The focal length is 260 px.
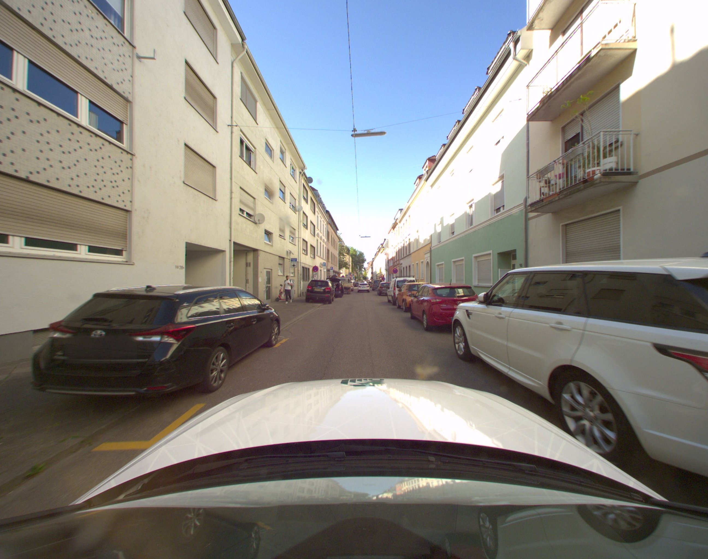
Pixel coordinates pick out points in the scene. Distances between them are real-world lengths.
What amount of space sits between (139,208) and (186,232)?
1933 mm

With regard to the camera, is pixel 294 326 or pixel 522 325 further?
pixel 294 326

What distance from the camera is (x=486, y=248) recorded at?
12746 millimetres

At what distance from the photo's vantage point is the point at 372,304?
17901 mm

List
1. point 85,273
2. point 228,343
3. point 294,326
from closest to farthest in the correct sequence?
1. point 228,343
2. point 85,273
3. point 294,326

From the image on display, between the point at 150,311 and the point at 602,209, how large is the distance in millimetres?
9483

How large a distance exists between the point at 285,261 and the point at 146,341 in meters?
18.1

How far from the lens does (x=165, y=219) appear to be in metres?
8.03

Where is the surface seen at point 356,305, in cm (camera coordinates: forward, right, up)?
(1711, -15, -174)

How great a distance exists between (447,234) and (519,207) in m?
8.59

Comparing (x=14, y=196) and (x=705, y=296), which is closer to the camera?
(x=705, y=296)

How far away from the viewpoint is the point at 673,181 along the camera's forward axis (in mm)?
5125

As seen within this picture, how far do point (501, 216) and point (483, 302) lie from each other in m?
8.87

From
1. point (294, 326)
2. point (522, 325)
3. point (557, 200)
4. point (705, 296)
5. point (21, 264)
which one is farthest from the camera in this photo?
point (294, 326)

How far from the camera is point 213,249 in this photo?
1114cm

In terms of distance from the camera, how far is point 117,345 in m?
2.95

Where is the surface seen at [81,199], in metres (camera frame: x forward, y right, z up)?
(5.74, -6.00, 1.68)

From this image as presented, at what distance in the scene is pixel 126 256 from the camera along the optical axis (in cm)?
820

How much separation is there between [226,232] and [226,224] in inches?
14.4

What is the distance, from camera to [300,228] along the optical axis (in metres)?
25.4

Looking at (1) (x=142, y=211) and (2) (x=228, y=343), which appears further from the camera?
(1) (x=142, y=211)

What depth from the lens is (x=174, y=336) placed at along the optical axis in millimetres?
3167

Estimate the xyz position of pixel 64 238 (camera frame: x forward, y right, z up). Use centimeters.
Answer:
(542, -603, 80)
